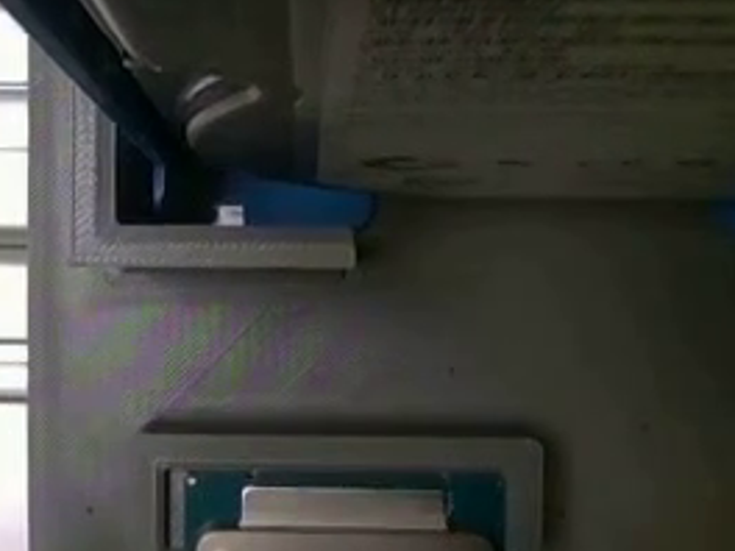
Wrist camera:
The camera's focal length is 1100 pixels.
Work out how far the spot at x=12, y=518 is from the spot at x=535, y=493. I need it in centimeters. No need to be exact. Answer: Approximately 8cm.
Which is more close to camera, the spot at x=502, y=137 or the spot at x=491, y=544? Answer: The spot at x=502, y=137.
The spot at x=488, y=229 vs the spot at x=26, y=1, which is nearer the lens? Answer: The spot at x=26, y=1.
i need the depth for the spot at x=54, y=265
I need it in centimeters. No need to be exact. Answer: Approximately 16cm.
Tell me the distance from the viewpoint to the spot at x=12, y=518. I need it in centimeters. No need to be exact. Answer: Approximately 17cm.
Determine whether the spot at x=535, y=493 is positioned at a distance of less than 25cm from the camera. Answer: Yep.
